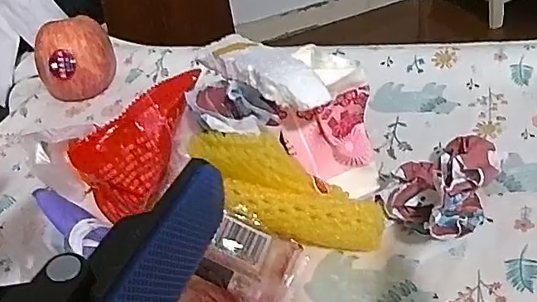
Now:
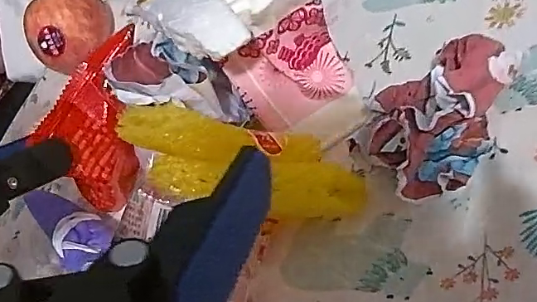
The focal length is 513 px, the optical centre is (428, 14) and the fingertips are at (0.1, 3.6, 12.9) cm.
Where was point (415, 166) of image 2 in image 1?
[436, 215]
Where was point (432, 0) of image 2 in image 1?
[429, 111]
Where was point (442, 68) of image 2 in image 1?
[450, 154]
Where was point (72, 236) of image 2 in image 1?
[95, 236]
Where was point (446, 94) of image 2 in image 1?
[460, 169]
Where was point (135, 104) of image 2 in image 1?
[220, 132]
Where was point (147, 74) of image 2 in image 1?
[222, 112]
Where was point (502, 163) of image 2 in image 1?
[489, 228]
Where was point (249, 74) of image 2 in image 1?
[300, 132]
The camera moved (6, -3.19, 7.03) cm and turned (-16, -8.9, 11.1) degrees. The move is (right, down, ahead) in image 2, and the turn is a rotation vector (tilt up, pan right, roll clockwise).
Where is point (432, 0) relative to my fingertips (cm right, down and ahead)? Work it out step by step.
Same point in image 1: (429, 111)
Lens distortion: small
Corrected for the turn = (429, 111) rotated by (16, 8.9, -11.1) degrees = (514, -42)
Parallax in x = 514 - 432 = 82 px
Pixels from centre = 514 - 428 = 86 px
Depth = (focal length · move right - pixels from centre · move ahead) / parallax = (513 · 6 - 86 · 7.03) / 82 = (3078 - 604.58) / 82 = 2473.42 / 82 = 30.2 cm
Right of the camera = (x - centre x) · depth / focal length = (432 - 428) · 30.2 / 513 = 0.2 cm
Down from the camera = (y - centre y) · depth / focal length = (0 - 14) · 30.2 / 513 = -0.8 cm
From the fingertips = (right, down, depth) - fingertips = (0.2, -0.8, 30.2) - (0.1, 3.6, 12.9) = (0.1, -4.4, 17.3) cm
Would closing now pinch that exact spot? no
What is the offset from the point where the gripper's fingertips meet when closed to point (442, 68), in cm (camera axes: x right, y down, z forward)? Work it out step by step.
Same point in image 1: (450, 154)
Lens distortion: small
Corrected for the turn = (450, 154) rotated by (16, 8.9, -11.1) degrees = (542, -5)
Parallax in x = 542 - 442 = 100 px
Pixels from centre = 542 - 428 = 114 px
Depth = (focal length · move right - pixels from centre · move ahead) / parallax = (513 · 6 - 114 · 7.03) / 100 = (3078 - 801.42) / 100 = 2276.58 / 100 = 22.8 cm
Right of the camera = (x - centre x) · depth / focal length = (442 - 428) · 22.8 / 513 = 0.6 cm
Down from the camera = (y - centre y) · depth / focal length = (68 - 14) · 22.8 / 513 = 2.4 cm
From the fingertips = (right, down, depth) - fingertips = (0.6, 2.4, 22.8) - (0.1, 3.6, 12.9) = (0.5, -1.2, 9.9) cm
Would closing now pinch that exact spot? no
